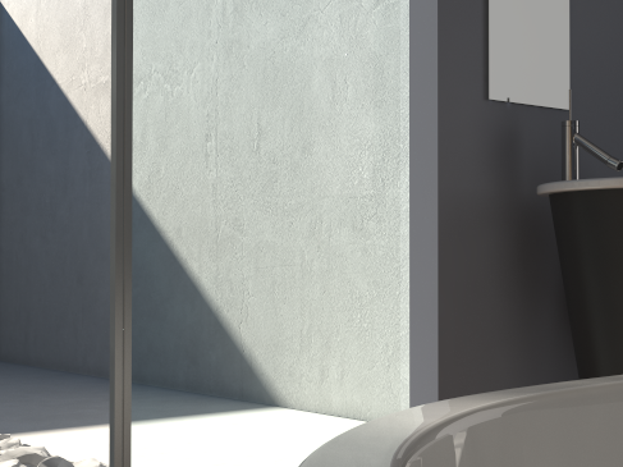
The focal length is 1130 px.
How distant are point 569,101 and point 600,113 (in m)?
0.33

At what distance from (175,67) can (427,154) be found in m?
0.76

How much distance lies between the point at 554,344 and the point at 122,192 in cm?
142

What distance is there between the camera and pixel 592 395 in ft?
2.26

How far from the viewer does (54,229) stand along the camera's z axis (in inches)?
309

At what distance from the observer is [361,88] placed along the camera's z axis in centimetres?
291

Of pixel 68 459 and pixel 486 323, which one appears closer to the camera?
pixel 486 323

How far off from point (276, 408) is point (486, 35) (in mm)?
1150

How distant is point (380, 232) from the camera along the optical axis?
9.68 feet

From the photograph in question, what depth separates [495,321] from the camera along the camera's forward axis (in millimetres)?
3069

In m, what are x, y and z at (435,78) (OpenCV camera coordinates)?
(0.32, -0.40, 2.94)

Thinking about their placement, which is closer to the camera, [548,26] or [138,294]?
[138,294]

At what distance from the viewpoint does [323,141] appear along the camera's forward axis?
2.82 meters

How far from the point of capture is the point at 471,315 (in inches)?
118

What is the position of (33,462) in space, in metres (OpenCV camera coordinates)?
(-1.07, 0.88, 4.30)

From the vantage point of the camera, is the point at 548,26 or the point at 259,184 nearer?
the point at 259,184

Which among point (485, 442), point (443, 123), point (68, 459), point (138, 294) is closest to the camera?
point (485, 442)

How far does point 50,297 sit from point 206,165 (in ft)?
18.3

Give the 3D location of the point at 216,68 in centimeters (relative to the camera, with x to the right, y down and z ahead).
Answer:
(-22, -38, 261)

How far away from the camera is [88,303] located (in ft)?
24.5

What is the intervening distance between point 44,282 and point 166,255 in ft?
18.6

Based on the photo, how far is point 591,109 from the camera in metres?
3.37

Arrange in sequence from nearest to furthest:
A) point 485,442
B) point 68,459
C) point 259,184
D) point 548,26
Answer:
point 485,442 < point 259,184 < point 548,26 < point 68,459
